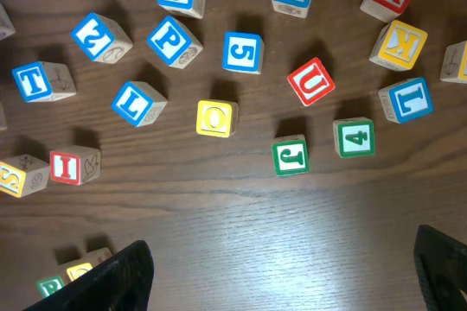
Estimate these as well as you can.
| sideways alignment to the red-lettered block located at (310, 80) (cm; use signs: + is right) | 2.9 |
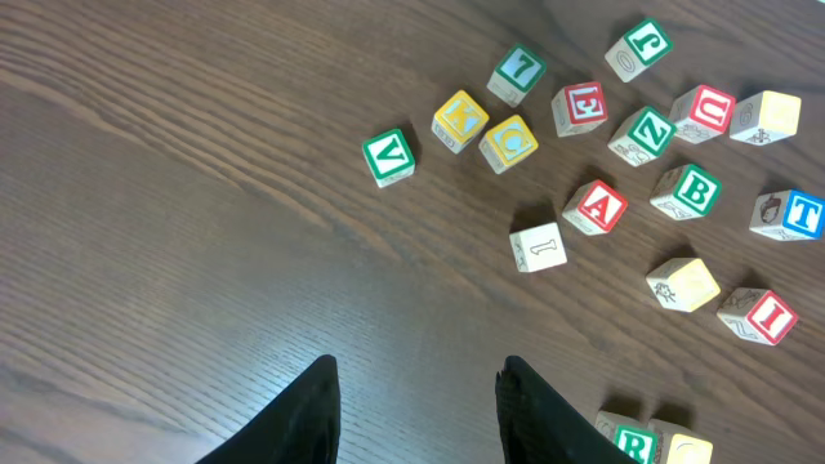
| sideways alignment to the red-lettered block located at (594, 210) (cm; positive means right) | 13.1 |
